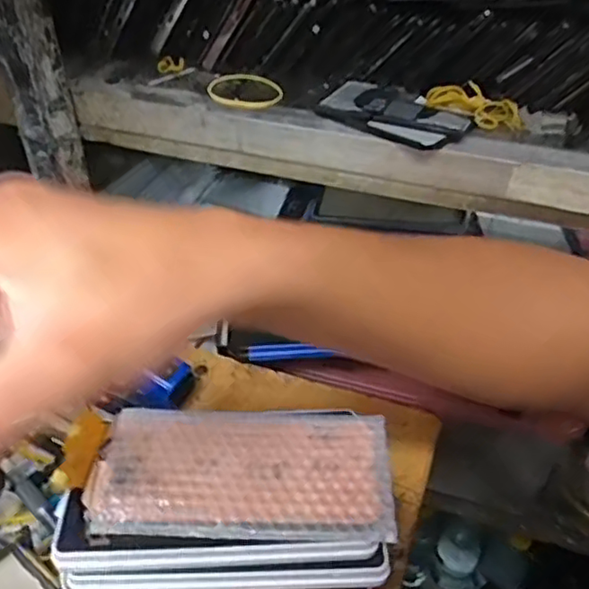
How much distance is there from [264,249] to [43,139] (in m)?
0.28

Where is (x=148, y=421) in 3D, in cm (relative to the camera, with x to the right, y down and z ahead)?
(-9.2, 8.0, 39.6)

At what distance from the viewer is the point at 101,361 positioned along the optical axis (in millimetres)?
180

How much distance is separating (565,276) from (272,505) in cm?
20.0

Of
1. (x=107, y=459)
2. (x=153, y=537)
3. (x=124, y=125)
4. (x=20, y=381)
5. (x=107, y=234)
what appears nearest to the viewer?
(x=20, y=381)

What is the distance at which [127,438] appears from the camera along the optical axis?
1.268ft

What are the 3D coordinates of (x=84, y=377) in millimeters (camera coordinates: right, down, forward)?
(-59, 23, 176)

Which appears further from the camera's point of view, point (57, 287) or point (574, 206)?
point (574, 206)

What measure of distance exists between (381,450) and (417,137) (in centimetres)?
18.9

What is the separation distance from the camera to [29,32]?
15.40 inches

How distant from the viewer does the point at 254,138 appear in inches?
16.17

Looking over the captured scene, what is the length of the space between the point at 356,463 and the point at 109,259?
235 millimetres

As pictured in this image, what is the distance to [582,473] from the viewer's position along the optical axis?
1.981ft

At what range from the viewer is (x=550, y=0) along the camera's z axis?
36.0 cm

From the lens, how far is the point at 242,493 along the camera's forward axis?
14.08 inches

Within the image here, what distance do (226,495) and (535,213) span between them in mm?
245

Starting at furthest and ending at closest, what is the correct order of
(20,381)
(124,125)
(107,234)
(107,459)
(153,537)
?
(124,125), (107,459), (153,537), (107,234), (20,381)

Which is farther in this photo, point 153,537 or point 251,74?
point 251,74

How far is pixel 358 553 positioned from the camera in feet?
1.14

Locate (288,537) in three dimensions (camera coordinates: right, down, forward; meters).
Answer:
(-0.003, 0.132, 0.342)

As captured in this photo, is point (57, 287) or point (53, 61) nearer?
point (57, 287)

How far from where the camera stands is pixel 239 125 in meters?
0.41

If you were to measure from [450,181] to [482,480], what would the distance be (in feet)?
1.19
